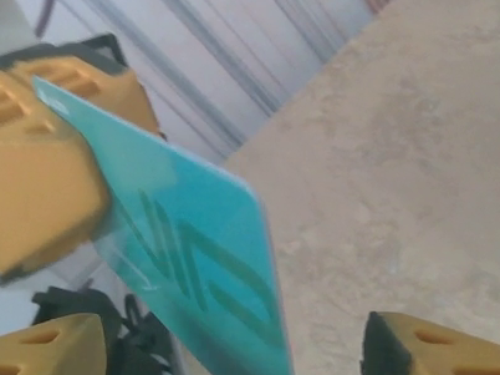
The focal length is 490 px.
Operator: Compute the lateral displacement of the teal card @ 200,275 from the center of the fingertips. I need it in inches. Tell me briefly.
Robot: 0.2 inches to the left or so.
